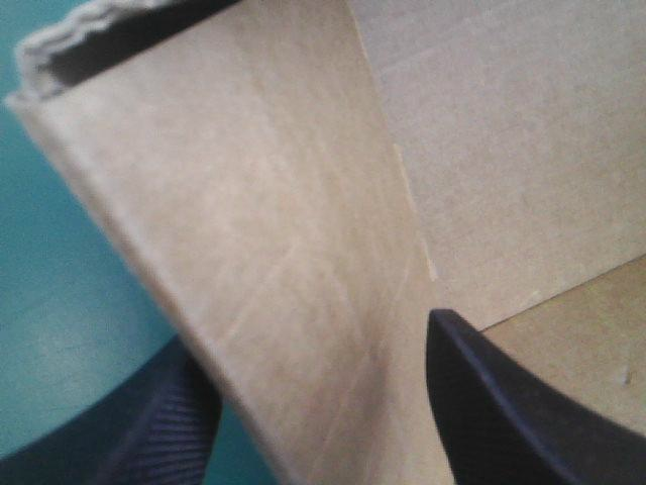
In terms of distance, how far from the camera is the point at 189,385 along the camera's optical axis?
0.094 metres

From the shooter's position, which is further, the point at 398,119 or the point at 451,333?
the point at 398,119

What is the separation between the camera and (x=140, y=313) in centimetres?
23.1

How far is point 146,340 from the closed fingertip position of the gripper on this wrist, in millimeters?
141

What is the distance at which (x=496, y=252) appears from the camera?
232 mm

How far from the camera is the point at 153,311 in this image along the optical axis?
232 millimetres

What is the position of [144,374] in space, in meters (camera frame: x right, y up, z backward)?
(-0.031, -0.028, -0.089)

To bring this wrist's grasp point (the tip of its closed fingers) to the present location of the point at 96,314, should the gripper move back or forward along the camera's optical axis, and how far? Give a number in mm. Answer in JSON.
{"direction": "forward", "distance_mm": 110}

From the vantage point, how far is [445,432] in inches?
4.19

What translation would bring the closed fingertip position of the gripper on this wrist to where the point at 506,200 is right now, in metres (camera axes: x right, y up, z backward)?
(0.084, 0.039, -0.110)

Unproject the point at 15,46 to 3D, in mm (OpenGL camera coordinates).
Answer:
(-130, 73, -217)

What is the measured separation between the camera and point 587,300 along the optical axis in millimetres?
235

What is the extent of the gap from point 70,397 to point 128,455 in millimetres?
194

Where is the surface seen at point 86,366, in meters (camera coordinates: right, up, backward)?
(-0.107, -0.068, -0.231)

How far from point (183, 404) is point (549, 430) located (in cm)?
6.0

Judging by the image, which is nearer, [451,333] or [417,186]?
[451,333]

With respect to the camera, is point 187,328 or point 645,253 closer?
point 187,328

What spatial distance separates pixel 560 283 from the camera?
237 mm

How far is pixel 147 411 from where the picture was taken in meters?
0.078

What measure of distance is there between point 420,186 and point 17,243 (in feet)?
0.599

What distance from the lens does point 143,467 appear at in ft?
0.235

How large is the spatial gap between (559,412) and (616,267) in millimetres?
195

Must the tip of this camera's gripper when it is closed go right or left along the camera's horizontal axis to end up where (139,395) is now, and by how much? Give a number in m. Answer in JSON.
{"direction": "left", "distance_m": 0.031}

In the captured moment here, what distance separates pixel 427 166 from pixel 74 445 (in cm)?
18.5

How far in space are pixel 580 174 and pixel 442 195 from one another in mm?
65
